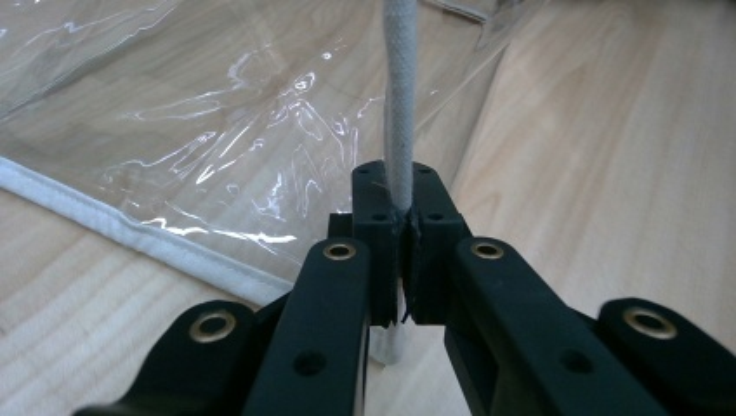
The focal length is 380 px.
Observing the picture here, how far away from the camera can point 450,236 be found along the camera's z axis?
8.5 centimetres

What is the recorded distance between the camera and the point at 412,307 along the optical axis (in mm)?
91

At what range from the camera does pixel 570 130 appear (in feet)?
0.720

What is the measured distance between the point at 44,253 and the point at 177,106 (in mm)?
86

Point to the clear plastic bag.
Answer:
(217, 130)

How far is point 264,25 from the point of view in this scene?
231 mm

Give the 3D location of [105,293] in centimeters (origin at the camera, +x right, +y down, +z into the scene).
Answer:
(-9.4, 3.1, 13.4)

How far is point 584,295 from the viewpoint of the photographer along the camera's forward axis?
162 mm

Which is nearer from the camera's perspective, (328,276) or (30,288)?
(328,276)

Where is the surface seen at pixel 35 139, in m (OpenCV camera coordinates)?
(-0.145, -0.030, 0.163)

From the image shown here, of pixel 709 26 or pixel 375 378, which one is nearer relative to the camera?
pixel 375 378

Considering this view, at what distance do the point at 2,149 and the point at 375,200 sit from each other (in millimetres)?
171

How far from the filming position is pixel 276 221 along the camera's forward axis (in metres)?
0.159

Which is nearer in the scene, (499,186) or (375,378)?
(375,378)

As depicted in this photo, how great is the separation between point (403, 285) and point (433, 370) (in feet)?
0.199

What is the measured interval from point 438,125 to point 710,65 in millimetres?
245

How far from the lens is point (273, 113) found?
0.193 meters

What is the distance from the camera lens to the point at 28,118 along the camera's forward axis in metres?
0.169
